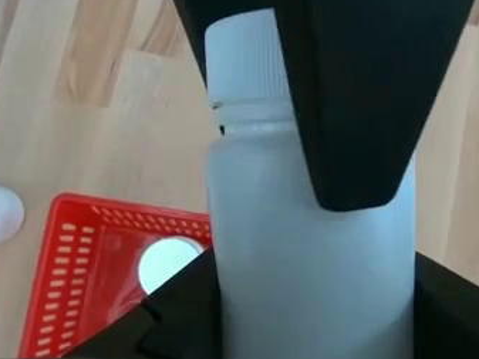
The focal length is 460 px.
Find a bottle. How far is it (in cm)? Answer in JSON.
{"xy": [316, 264], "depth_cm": 7.7}
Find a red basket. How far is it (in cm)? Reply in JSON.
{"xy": [101, 230], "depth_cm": 32.0}
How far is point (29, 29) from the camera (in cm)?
34.6
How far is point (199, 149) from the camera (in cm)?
34.0
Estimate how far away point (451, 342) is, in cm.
7.6
